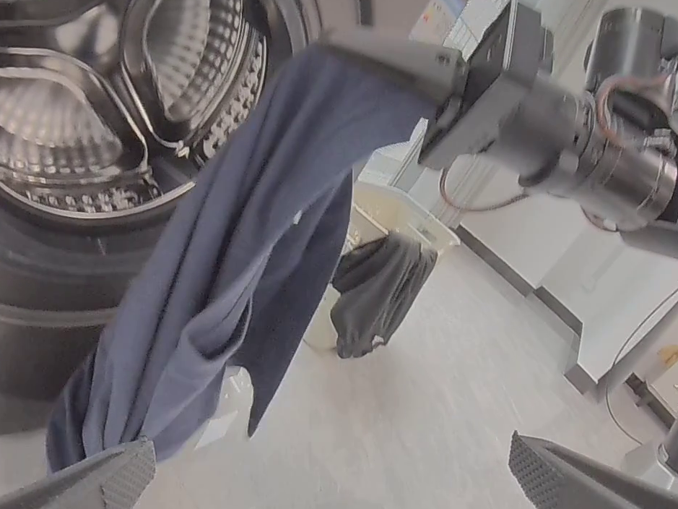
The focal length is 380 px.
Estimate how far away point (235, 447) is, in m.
0.58
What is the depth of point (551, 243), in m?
2.23
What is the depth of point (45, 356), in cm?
34.6
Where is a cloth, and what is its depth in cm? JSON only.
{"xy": [380, 277], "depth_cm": 71.6}
